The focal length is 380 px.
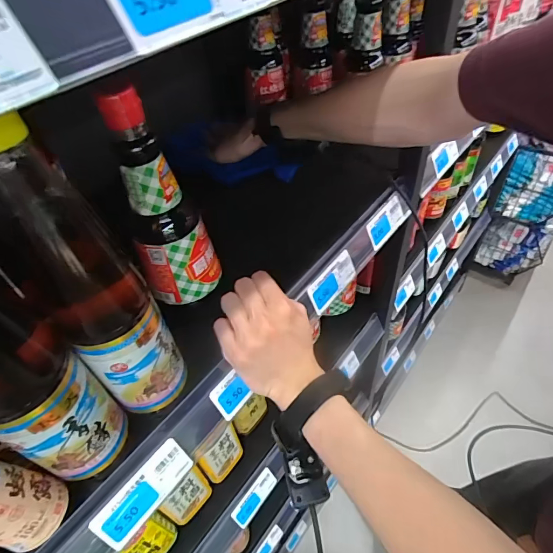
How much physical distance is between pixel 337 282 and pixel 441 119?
198mm

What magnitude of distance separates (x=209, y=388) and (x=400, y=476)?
0.561 ft

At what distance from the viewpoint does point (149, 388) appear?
0.285 m

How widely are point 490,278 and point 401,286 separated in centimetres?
127.8

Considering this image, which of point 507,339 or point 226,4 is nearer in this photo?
point 226,4

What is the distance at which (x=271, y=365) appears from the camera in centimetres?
34.1

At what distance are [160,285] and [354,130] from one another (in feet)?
0.832

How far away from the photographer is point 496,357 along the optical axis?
1634 mm

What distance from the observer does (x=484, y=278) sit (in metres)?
1.851

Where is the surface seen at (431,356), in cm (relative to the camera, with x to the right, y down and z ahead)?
(65.9, 33.7, 163.1)

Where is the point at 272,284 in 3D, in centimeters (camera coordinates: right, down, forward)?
(-0.3, 0.7, 35.2)

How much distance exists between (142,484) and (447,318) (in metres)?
1.676

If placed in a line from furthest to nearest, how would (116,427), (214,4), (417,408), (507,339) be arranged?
1. (507,339)
2. (417,408)
3. (116,427)
4. (214,4)

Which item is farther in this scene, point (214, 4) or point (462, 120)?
point (462, 120)

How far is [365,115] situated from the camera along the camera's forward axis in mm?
384

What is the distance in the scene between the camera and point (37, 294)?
0.225 m

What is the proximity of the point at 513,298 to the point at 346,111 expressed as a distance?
1.760 m

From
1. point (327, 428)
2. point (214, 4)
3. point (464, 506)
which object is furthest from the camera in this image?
point (327, 428)

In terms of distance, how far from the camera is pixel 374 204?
482mm

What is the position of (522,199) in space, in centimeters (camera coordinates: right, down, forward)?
(99.3, -31.1, 155.7)

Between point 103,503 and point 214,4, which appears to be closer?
point 214,4

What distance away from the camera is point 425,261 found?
86.6 cm

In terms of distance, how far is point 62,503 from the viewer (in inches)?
10.49
